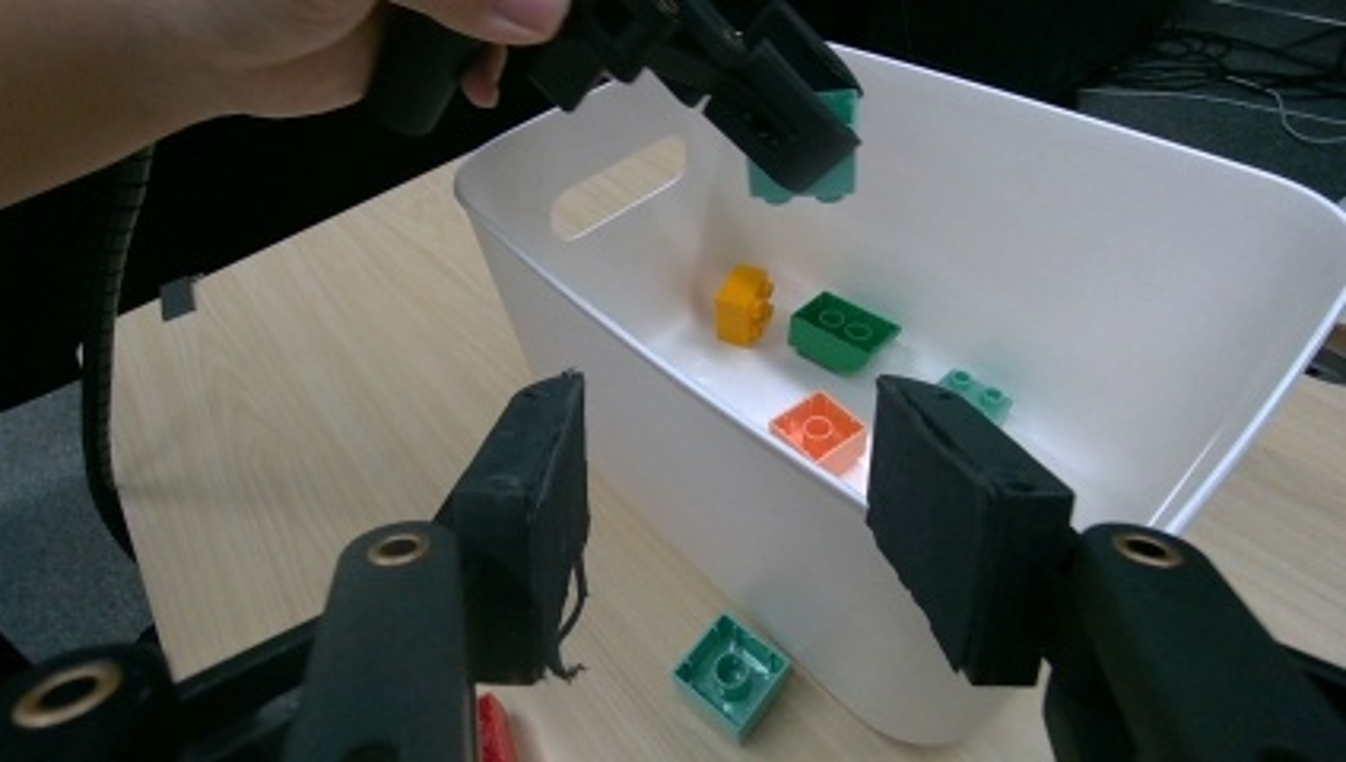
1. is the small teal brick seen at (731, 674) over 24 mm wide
yes
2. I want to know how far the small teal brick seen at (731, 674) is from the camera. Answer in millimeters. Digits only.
261
